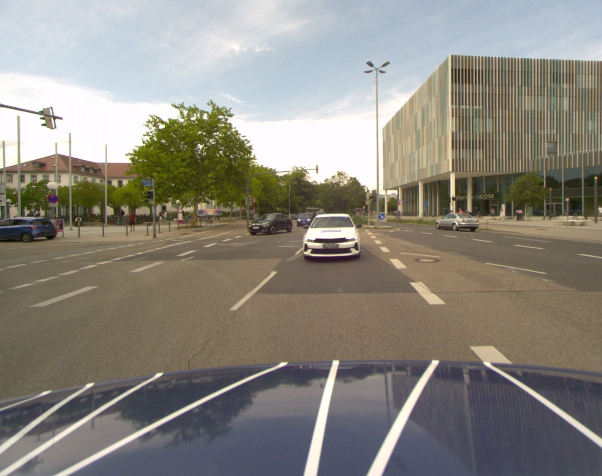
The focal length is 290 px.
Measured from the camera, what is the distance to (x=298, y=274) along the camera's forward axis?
8.02 meters

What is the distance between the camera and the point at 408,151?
66.2 m

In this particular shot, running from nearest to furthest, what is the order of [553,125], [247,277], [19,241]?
1. [247,277]
2. [19,241]
3. [553,125]

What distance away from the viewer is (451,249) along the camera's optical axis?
38.1 ft

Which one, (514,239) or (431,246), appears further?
(514,239)

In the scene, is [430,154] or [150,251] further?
[430,154]

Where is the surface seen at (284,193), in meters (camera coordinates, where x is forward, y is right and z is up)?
(70.16, -3.53, 10.60)

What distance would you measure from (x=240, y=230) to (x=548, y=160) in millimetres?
50896

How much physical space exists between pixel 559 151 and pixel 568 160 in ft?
18.5

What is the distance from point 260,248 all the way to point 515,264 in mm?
10139

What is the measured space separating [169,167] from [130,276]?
20.1 metres

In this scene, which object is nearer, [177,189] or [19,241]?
[19,241]

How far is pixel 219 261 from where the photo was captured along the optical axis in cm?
1086

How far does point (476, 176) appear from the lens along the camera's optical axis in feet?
175

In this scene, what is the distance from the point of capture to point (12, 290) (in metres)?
8.07

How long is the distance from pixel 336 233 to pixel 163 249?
362 inches

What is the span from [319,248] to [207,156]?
23143mm

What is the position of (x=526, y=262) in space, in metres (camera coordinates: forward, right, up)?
(8.44, 7.03, -0.78)

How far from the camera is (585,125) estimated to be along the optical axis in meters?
44.7

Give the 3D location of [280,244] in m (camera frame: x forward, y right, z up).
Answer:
(15.26, -0.94, -0.32)

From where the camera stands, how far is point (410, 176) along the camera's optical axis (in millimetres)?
65905

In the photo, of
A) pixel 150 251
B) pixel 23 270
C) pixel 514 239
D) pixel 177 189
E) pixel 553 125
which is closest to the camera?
pixel 23 270

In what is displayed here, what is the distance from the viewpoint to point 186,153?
2618 centimetres
